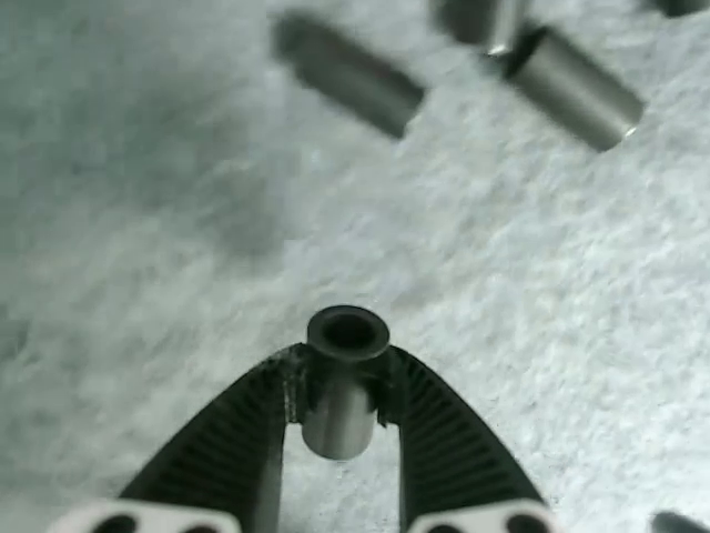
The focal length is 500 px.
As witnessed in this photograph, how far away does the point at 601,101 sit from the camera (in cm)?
12.9

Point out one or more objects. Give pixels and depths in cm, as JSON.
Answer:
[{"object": "dark metal sleeve", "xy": [335, 416], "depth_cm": 11.6}]

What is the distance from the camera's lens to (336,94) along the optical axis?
0.130 metres

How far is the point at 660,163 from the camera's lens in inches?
5.83

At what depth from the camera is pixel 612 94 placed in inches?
5.11

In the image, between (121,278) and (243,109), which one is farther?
(121,278)

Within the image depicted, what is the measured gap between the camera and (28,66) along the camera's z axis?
142 mm

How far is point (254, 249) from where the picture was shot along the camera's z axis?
16.4 centimetres

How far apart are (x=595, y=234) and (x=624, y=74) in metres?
0.047

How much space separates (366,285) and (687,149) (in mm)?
104

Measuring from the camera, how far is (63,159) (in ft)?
0.502

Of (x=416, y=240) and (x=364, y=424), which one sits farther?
(x=416, y=240)

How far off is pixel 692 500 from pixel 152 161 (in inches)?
9.56

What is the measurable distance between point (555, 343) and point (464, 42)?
0.106 metres

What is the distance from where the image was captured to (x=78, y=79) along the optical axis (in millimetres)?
143

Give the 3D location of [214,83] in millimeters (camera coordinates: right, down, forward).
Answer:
(-44, -52, 143)

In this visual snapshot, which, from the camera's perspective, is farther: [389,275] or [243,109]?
[389,275]

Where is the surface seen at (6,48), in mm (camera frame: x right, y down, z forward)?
(-102, -62, 140)
